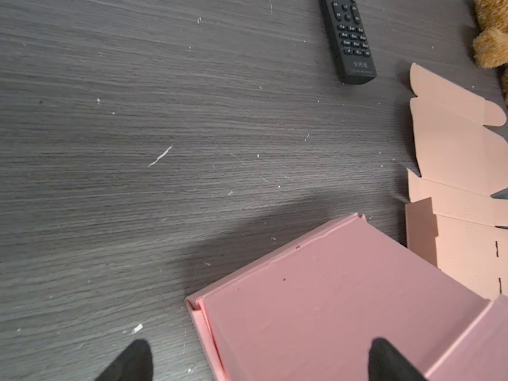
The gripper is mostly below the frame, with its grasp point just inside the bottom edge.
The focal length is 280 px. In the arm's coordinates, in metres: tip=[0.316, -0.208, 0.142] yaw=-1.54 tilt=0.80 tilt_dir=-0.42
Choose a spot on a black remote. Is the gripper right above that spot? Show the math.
Black remote: pixel (337, 1)
Where the gripper would land: (194, 318)
Gap right in the image ~ 0.145 m
Gap up in the image ~ 0.289 m
Image right, in the arm's axes = (cos(yaw), sin(yaw)) = (cos(-1.54), sin(-1.54)) = (0.031, -1.000)
Image up, in the arm's axes = (-sin(yaw), cos(yaw)) = (1.000, 0.031)
Move = gap right * image right + gap up * image up = 0.145 * (0.031, -1.000) + 0.289 * (1.000, 0.031) = (0.293, -0.136) m
Goal = tip + move = (0.316, -0.208) + (0.293, -0.136) = (0.609, -0.344) m
Length of the move = sqrt(0.293**2 + (-0.136)**2) = 0.323 m
Lined up (within 0.02 m)? 0.323 >= 0.02, so no
